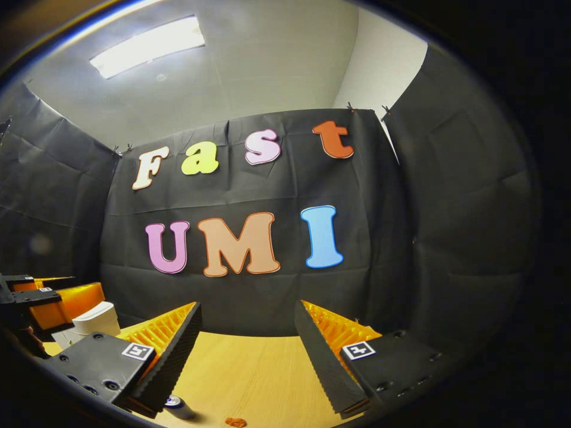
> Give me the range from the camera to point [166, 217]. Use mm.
899
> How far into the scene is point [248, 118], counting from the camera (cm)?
111.0
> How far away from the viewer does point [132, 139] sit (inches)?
80.3
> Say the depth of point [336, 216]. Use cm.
86.7
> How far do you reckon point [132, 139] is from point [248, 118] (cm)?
223.6
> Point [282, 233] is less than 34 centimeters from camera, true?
No
